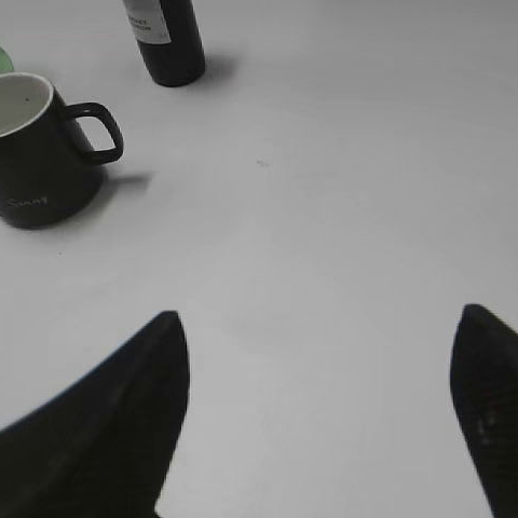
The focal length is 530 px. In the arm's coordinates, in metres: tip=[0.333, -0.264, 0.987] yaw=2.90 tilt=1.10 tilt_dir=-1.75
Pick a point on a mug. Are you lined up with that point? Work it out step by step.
Mug: pixel (40, 166)
Where the gripper would land, going straight down: below the picture
Error right in the picture ≈ -0.214 m
Error up in the picture ≈ 0.229 m
Picture right, in the arm's axes = (cos(yaw), sin(yaw)) = (cos(2.90), sin(2.90)) = (-0.971, 0.239)
Picture up, in the arm's axes = (-sin(yaw), cos(yaw)) = (-0.239, -0.971)
Move = error right × picture right + error up × picture up = -0.214 × (-0.971, 0.239) + 0.229 × (-0.239, -0.971) = (0.153, -0.274) m
New position = tip + move = (0.333, -0.264) + (0.153, -0.274) = (0.486, -0.538) m
Distance to move = √(0.153² + (-0.274)²) = 0.314 m
Lined up (within 0.02 m)? 0.314 ≥ 0.02, so no
